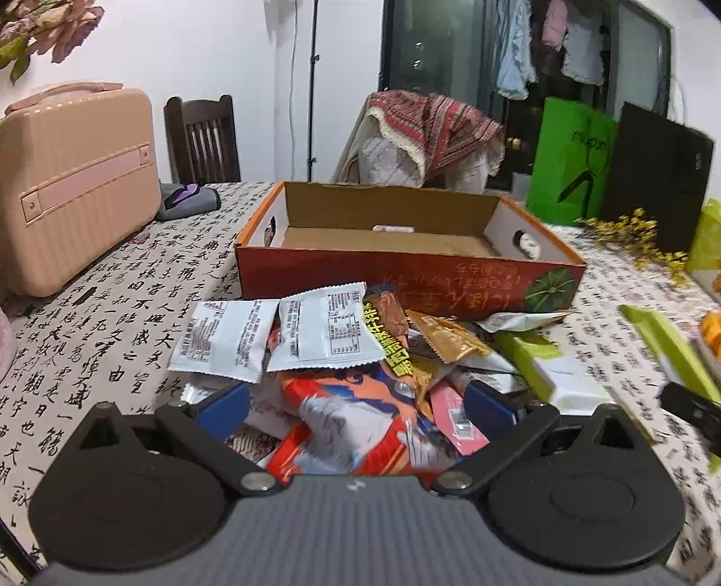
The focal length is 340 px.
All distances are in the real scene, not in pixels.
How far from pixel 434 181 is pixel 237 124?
2.790 ft

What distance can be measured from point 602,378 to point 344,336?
0.790 ft

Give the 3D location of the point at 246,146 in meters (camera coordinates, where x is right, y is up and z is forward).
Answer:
(-0.509, 0.701, 1.367)

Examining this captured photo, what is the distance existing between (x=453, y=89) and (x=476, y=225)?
176.0 centimetres

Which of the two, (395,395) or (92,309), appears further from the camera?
(92,309)

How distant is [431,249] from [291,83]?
5.163 feet

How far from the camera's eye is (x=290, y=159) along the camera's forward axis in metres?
1.759

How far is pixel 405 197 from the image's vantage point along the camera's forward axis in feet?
1.501

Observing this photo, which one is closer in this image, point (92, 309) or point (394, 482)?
point (394, 482)

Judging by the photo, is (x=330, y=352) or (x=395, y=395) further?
(x=330, y=352)

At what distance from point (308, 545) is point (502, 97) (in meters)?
3.001

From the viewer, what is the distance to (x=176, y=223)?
492 millimetres

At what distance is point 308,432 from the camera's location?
15.8 centimetres

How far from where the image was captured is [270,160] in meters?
1.743

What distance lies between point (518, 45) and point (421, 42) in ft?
3.187

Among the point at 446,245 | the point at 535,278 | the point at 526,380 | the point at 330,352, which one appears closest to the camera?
the point at 330,352

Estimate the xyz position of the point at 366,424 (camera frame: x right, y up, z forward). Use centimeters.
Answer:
(0.4, -5.3, 13.8)

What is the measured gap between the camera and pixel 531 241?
15.01 inches

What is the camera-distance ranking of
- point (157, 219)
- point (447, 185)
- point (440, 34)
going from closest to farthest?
point (157, 219), point (447, 185), point (440, 34)

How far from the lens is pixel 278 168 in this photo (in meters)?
1.846

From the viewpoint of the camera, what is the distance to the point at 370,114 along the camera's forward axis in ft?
3.621

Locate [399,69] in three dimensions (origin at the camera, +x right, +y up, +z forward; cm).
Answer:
(24.5, 136.2, 164.0)

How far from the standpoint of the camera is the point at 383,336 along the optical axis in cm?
19.2
